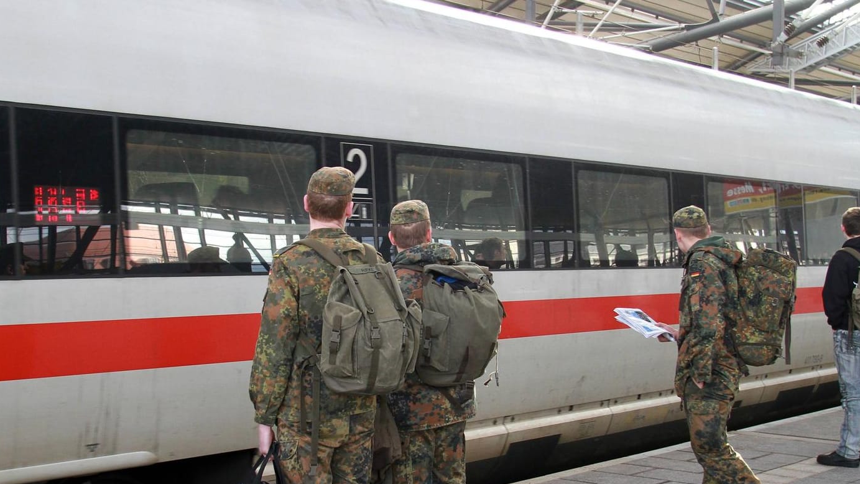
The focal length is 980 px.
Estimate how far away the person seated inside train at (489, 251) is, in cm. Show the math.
Opposite edges: (472, 255), (506, 255)
True size ≈ 23.1 cm
Size in the image = 506 − 472 = 34 px
Distance = focal length × true size ÷ size in the image = 980 × 23.1 ÷ 34 = 665.8 cm
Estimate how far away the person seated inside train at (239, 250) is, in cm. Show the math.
Opposite edges: (234, 233), (250, 272)
True size ≈ 23.2 cm
Size in the image = √((250 − 234)² + (272 − 233)²) = 42 px
Distance = focal length × true size ÷ size in the image = 980 × 23.2 ÷ 42 = 541.3 cm
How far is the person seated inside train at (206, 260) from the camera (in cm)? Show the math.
Opposite edges: (186, 261), (225, 261)
True size ≈ 20.7 cm
Size in the image = 225 − 186 = 39 px
Distance = focal length × true size ÷ size in the image = 980 × 20.7 ÷ 39 = 520.2 cm
